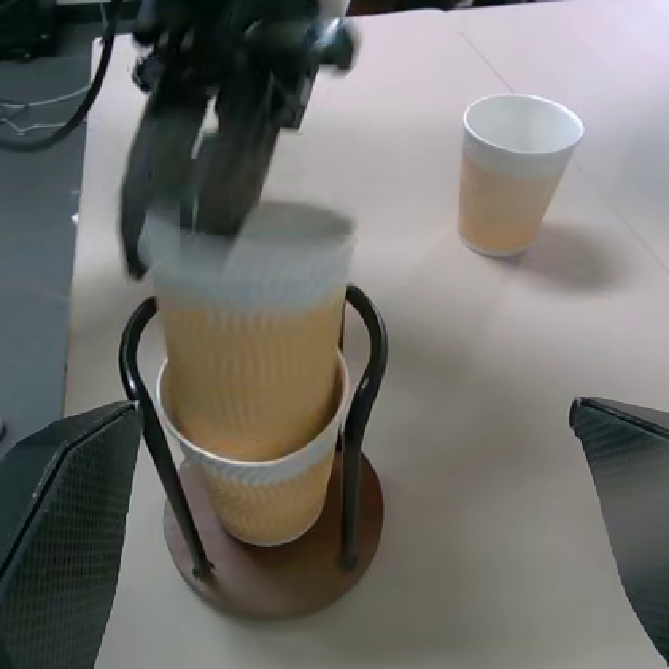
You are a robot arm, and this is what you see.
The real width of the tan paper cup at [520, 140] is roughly 0.06 metres.
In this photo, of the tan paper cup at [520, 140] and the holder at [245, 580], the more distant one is the tan paper cup.
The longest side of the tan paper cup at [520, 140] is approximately 0.10 metres.
